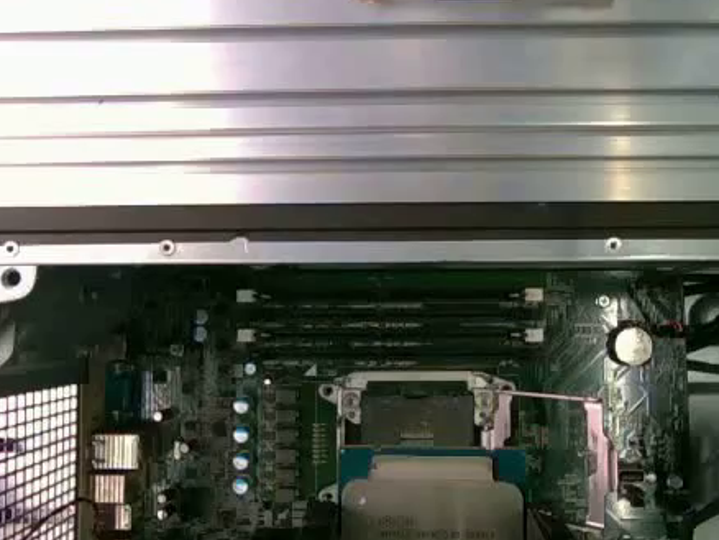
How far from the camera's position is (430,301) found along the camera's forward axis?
344 millimetres

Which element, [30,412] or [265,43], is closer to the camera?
[30,412]

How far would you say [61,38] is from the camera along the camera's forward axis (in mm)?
397

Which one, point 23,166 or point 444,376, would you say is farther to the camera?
point 23,166

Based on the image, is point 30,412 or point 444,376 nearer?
point 30,412

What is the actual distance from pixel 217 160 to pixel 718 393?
1.026ft

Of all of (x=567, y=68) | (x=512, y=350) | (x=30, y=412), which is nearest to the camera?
(x=30, y=412)

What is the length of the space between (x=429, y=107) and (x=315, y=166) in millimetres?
75

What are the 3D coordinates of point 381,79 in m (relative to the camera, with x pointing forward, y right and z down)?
(0.382, 0.013, -0.112)

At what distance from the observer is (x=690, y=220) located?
193mm

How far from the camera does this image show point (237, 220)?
0.202 metres

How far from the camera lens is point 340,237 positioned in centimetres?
20.0

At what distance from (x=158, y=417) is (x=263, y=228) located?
180 millimetres

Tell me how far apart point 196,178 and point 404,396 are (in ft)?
0.574

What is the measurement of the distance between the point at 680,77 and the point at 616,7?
5.6cm

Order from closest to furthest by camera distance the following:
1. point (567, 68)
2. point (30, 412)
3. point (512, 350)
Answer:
point (30, 412)
point (512, 350)
point (567, 68)

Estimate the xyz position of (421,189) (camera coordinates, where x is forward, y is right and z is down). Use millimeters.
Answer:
(374, 36, -46)

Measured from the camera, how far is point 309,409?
1.130 feet

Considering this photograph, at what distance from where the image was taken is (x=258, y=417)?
1.133ft

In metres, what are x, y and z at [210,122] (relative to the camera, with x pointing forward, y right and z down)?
(0.388, -0.087, -0.087)

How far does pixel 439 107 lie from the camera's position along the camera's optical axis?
378mm

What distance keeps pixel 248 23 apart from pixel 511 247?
0.867 feet

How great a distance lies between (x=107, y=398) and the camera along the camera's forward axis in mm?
339
